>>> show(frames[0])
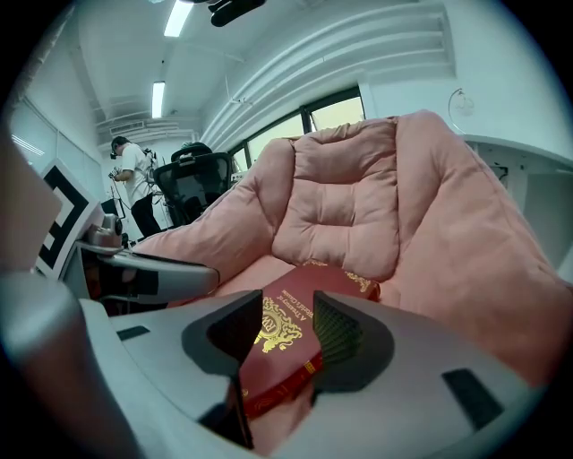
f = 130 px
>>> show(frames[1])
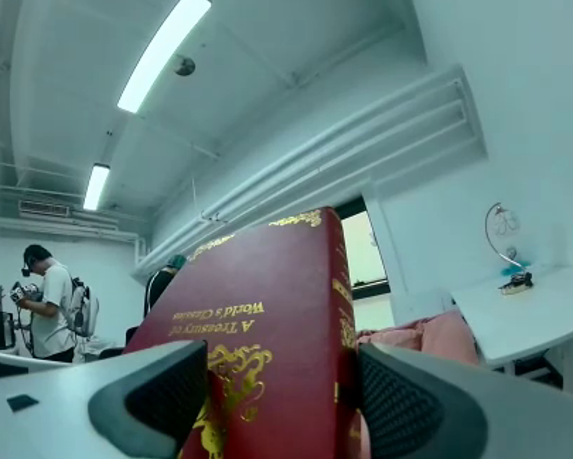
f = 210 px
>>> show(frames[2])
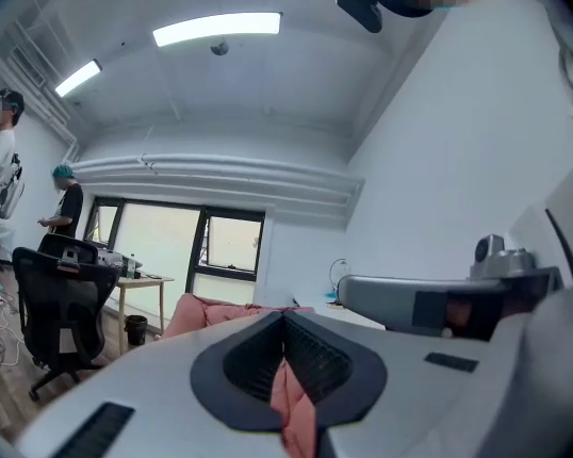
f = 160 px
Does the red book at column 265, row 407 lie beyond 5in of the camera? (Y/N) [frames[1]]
N.
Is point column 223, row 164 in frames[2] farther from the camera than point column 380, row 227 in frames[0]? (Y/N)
Y.
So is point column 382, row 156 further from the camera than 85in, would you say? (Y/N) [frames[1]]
N.
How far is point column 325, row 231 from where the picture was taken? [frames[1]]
4.9in.
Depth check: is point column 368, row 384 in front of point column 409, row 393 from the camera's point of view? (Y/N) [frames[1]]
N.
